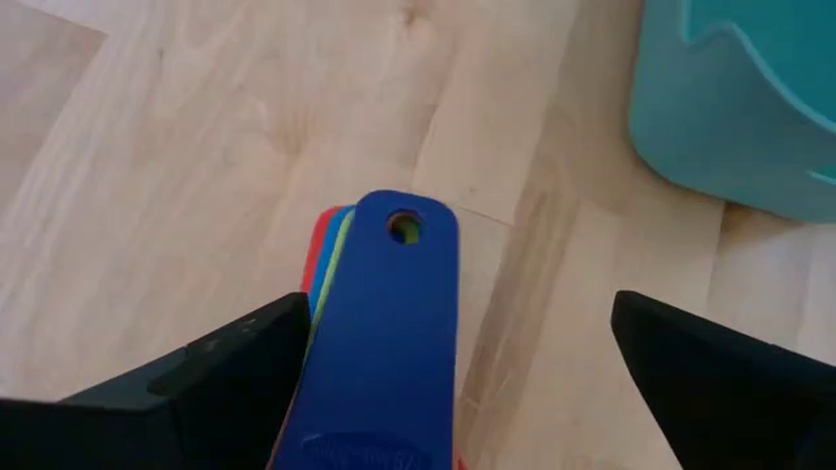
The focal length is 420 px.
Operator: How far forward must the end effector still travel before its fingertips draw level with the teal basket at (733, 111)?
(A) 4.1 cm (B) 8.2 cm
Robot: (A) 4.1 cm
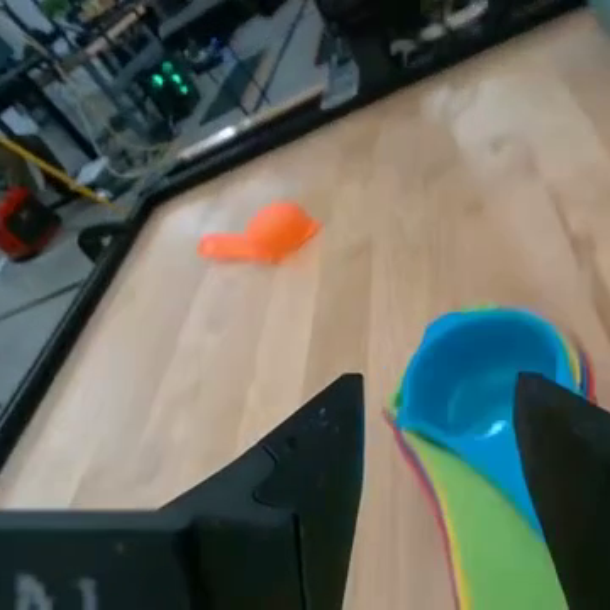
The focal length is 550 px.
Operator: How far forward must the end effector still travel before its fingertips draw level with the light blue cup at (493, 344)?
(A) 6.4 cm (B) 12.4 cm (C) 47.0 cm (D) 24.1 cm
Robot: (B) 12.4 cm
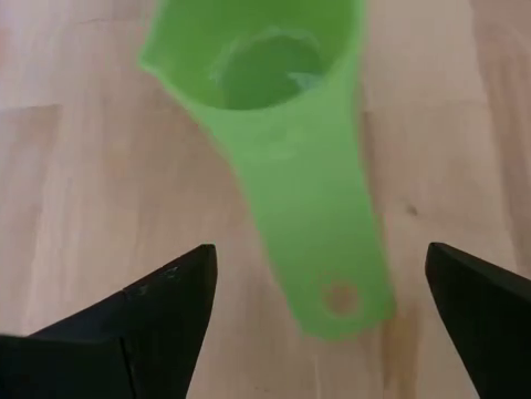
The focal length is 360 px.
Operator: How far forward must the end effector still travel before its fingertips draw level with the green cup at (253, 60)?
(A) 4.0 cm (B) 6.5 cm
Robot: (B) 6.5 cm
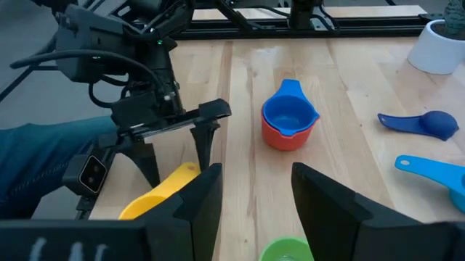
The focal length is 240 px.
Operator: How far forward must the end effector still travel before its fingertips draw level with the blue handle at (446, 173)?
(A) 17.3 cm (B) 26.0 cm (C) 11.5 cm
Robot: (A) 17.3 cm
